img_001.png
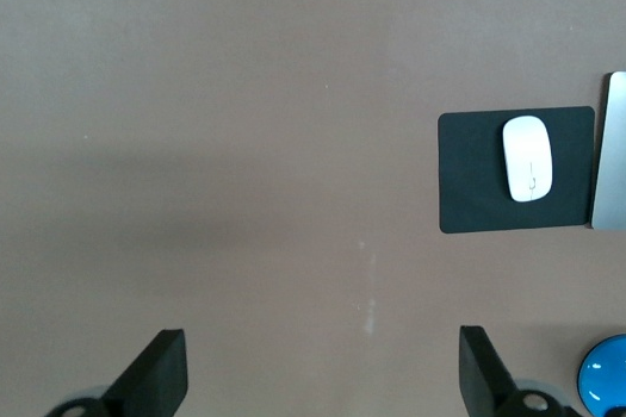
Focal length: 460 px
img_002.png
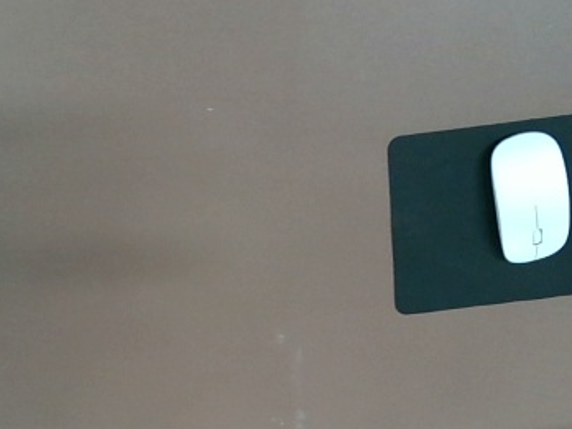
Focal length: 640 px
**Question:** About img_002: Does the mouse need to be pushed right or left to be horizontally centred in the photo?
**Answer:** left

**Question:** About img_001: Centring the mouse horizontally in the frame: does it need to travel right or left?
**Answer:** left

